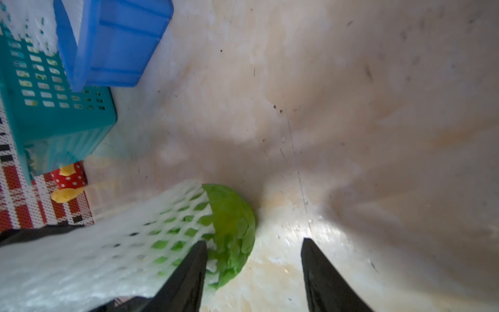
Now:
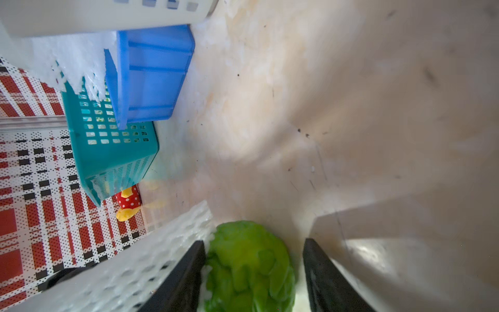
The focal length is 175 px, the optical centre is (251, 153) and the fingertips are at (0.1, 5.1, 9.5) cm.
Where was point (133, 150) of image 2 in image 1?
[85, 118]
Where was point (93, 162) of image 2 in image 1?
[32, 127]
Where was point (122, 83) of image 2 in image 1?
[87, 37]
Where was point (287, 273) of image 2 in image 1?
[253, 232]
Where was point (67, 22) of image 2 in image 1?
out of view
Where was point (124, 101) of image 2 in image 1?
[86, 58]
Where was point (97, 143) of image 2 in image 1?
[37, 105]
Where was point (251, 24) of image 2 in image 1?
[238, 5]
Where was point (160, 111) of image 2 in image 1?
[125, 77]
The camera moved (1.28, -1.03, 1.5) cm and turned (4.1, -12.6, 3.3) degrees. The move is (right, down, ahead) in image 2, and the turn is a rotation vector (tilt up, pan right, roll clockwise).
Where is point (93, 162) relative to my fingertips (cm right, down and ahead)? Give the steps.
In image 1: (32, 127)
Lens distortion: small
Corrected for the turn = (32, 127) rotated by (-4.1, 12.6, -3.3) degrees = (111, 153)
Parallax in x = 111 − 93 = 18 px
Pixels from centre = 111 − 251 = -140 px
Depth = (focal length × move right − pixels from centre × move ahead) / parallax = (175 × 1.28 − (-140) × 1.5) / 18 = (224 − (-210)) / 18 = 434 / 18 = 24.1 cm
Right of the camera = (x − centre x) × depth / focal length = (93 − 251) × 24.1 / 175 = -21.8 cm
Down from the camera = (y − centre y) × depth / focal length = (162 − 153) × 24.1 / 175 = 1.2 cm
From the fingertips = (right, down, depth) − fingertips = (-21.8, 1.2, 24.1) − (0.1, 5.1, 9.5) = (-21.9, -3.9, 14.6) cm
Between the fingers? no
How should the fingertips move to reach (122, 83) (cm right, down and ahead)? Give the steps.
In image 1: (87, 37)
Lens distortion: small
Corrected for the turn = (87, 37) rotated by (-4.1, 12.6, -3.3) degrees = (147, 77)
Parallax in x = 147 − 122 = 25 px
Pixels from centre = 147 − 251 = -104 px
Depth = (focal length × move right − pixels from centre × move ahead) / parallax = (175 × 1.28 − (-104) × 1.5) / 25 = (224 − (-156)) / 25 = 380 / 25 = 15.2 cm
Right of the camera ≈ -11.3 cm
Down from the camera ≈ -5.7 cm
From the fingertips = (right, down, depth) − fingertips = (-11.3, -5.7, 15.2) − (0.1, 5.1, 9.5) = (-11.4, -10.8, 5.7) cm
Between the fingers? no
